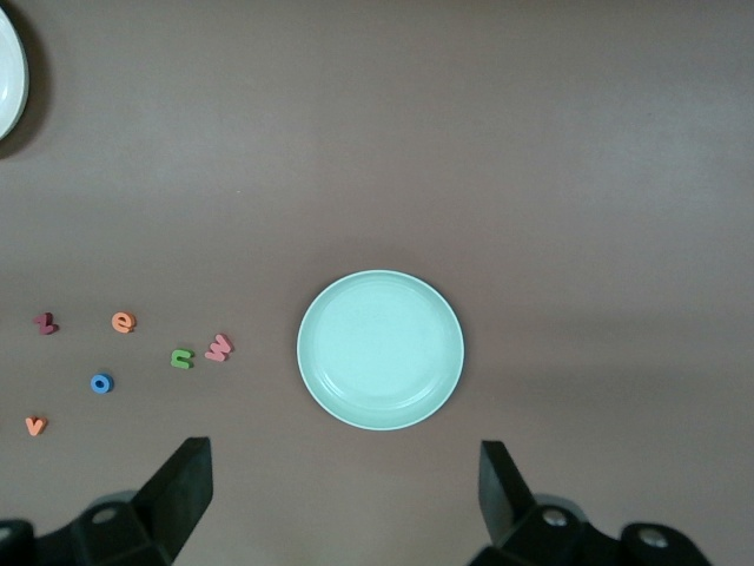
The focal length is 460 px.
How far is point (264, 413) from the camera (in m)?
0.59
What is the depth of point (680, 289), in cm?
53.5
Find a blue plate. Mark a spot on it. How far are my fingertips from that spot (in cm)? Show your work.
Where the fingertips would meet: at (349, 450), depth ≈ 16.4 cm
Blue plate: at (381, 339), depth ≈ 56.1 cm
Forward = object depth - fingertip depth = 56.1 - 16.4 = 39.7 cm
Right of the fingertips ≈ 1.2 cm
Down from the fingertips ≈ 0.7 cm
Straight-line distance = sqrt(forward^2 + right^2 + down^2) = sqrt(39.7^2 + 1.2^2 + 0.7^2) = 39.7 cm
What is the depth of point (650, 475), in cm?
57.4
